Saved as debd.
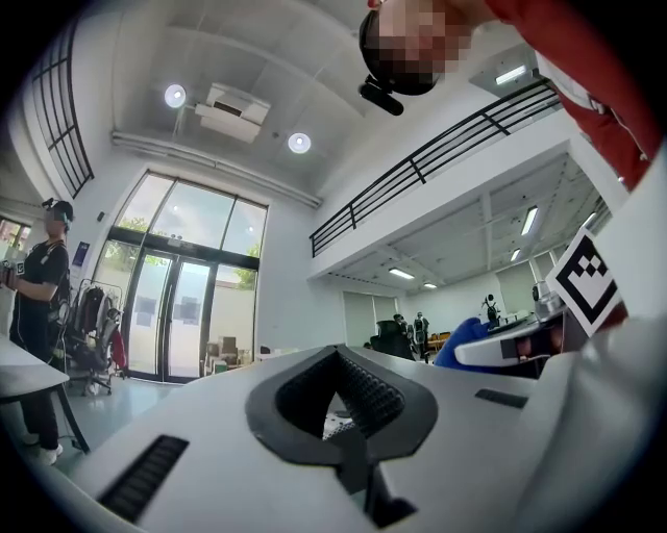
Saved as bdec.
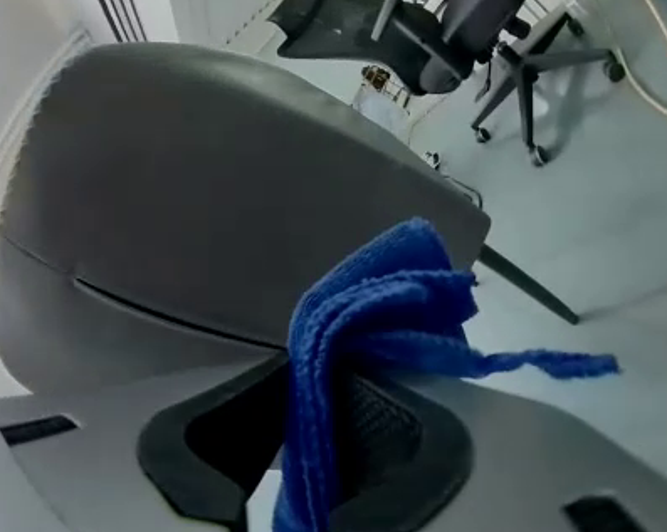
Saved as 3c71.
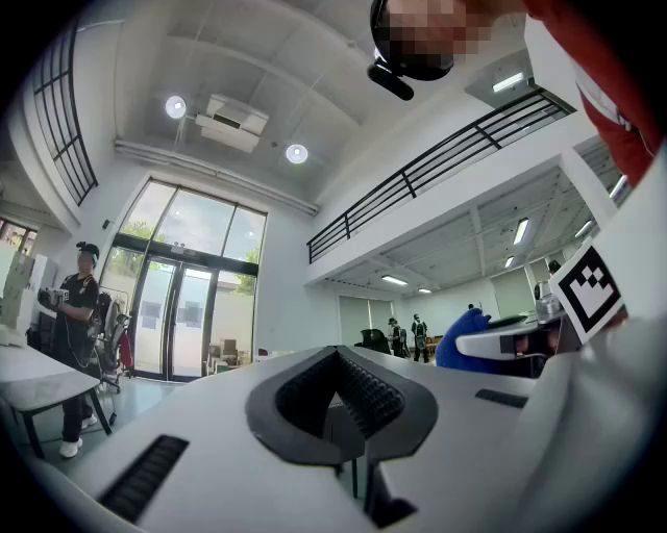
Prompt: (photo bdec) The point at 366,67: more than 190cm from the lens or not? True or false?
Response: True.

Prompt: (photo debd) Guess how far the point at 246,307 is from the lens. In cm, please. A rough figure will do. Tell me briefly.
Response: Its depth is about 317cm.

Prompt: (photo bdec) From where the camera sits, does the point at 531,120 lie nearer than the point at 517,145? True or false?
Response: True.

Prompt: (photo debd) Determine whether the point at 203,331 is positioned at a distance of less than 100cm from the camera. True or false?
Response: False.

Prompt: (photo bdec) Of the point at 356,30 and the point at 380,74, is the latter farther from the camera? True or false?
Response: True.

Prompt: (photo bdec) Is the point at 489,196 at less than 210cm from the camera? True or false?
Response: True.

